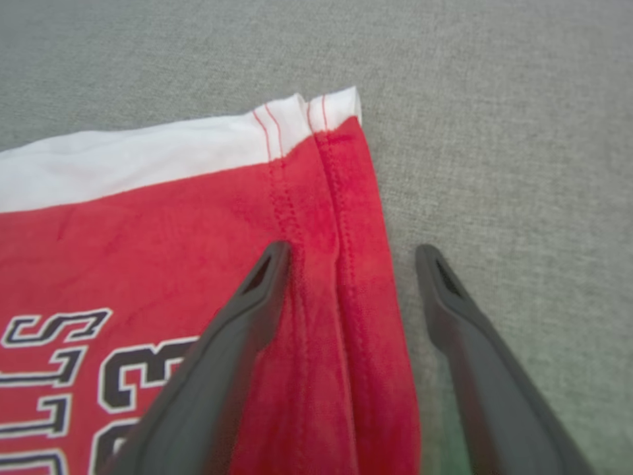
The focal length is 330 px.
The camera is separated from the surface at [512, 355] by 6.3 centimetres.
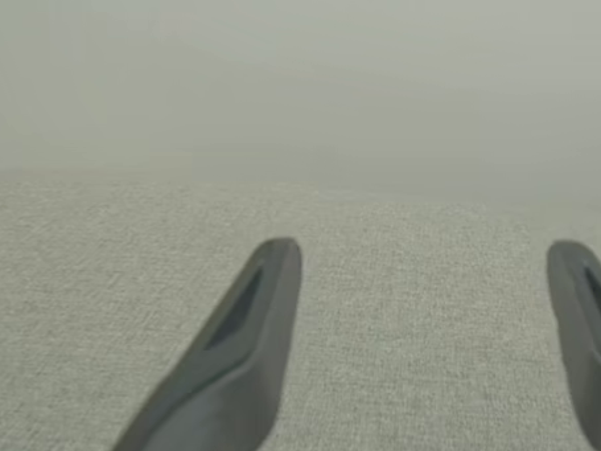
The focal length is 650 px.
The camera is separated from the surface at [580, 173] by 67.5 centimetres.
